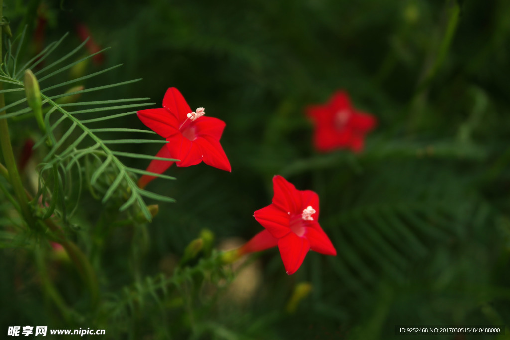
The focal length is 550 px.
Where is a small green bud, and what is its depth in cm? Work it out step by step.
Pixel: (35, 98)
Endpoints: (27, 69), (43, 133)
Span in pixels = √((43 - 27)² + (133 - 69)²) = 66 px
True span ≈ 1.4 cm
Distance = focal length · true span / span in pixels = 550 · 1.4 / 66 = 11.7 cm
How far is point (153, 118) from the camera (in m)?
0.137
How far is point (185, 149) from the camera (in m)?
0.138
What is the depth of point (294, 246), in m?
0.146
